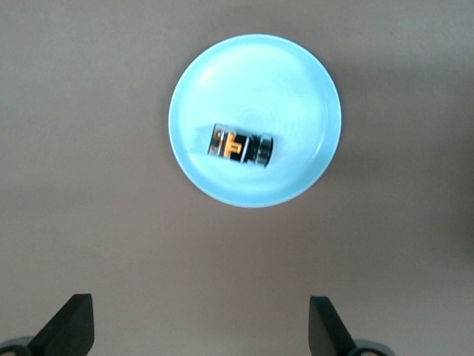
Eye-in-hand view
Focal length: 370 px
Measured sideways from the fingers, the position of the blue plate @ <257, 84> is 46 millimetres right.
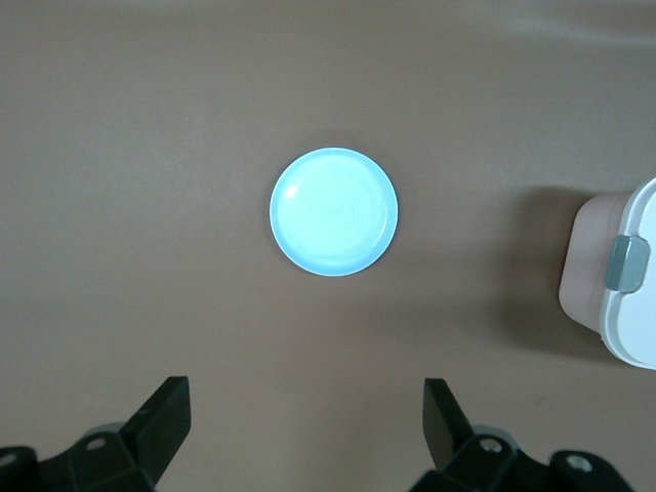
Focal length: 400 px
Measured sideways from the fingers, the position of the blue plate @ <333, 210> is 13 millimetres right.
